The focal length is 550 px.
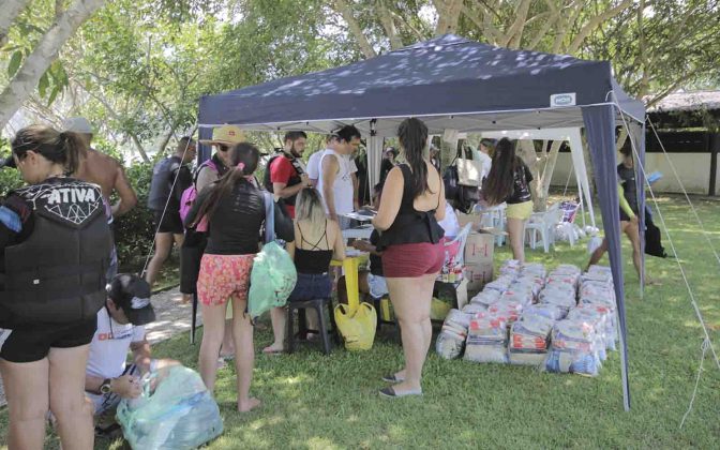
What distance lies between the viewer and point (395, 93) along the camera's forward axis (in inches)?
150

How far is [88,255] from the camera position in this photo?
199 cm

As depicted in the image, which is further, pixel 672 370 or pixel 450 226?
pixel 450 226

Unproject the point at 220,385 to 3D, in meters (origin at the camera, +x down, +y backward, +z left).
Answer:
(1.02, -3.54, 0.89)

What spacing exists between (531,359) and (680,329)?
1.69m

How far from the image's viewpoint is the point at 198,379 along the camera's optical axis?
8.94 feet

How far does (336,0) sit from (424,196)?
19.2 feet

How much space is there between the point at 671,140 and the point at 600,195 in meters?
17.6

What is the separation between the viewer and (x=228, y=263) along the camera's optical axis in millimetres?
2959

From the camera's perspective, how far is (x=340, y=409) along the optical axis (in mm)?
3219

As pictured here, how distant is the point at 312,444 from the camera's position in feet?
9.34

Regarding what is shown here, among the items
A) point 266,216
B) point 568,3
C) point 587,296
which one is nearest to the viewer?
point 266,216

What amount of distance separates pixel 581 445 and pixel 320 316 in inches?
73.1

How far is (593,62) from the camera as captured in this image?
3.23 meters

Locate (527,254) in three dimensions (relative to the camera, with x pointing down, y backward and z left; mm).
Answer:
(429, -8070, -2440)

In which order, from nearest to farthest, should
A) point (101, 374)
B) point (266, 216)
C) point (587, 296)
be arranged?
point (101, 374) < point (266, 216) < point (587, 296)

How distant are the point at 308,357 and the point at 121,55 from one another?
760 cm

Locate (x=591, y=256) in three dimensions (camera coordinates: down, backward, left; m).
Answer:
(0.36, -6.24, -2.61)

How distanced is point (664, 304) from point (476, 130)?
125 inches

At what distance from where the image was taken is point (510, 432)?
9.66 feet

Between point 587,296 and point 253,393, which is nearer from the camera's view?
point 253,393

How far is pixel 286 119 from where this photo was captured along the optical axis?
163 inches

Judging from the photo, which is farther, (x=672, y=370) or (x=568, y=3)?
(x=568, y=3)
